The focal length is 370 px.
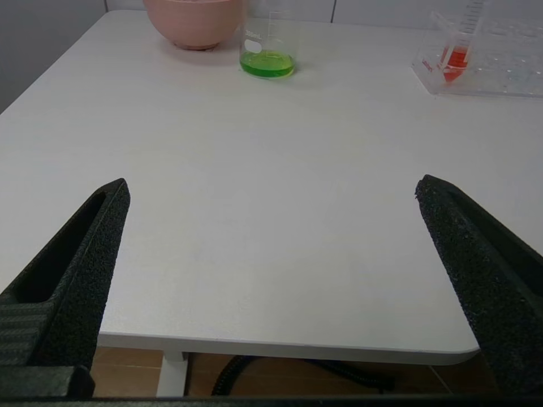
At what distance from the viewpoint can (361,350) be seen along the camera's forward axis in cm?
22.1

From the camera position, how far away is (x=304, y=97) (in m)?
0.435

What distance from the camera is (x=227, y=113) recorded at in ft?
1.299

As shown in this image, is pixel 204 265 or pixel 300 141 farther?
pixel 300 141

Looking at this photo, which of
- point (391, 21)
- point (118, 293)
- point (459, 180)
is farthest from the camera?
point (391, 21)

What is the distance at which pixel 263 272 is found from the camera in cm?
25.2

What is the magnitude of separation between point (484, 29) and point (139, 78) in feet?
1.856

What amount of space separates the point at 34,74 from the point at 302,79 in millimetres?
597

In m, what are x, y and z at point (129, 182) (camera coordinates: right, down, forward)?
(-0.122, -0.018, 0.304)

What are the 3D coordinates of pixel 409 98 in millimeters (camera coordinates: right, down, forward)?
(167, -128, 455)

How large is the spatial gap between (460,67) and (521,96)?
0.309ft

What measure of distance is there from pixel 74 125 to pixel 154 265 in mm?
202

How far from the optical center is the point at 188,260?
253 mm

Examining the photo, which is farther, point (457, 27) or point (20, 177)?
point (457, 27)

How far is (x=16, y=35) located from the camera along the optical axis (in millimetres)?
657

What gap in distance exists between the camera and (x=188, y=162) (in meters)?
0.330

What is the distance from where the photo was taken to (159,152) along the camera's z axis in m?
0.336

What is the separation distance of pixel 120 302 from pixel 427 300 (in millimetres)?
200

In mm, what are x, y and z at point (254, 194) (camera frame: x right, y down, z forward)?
(-15, -7, 307)

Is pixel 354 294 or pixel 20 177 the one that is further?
pixel 20 177

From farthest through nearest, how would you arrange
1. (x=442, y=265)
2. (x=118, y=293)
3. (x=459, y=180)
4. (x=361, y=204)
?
(x=459, y=180) → (x=361, y=204) → (x=442, y=265) → (x=118, y=293)

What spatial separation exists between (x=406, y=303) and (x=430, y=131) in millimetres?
230

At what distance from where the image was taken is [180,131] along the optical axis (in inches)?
14.31
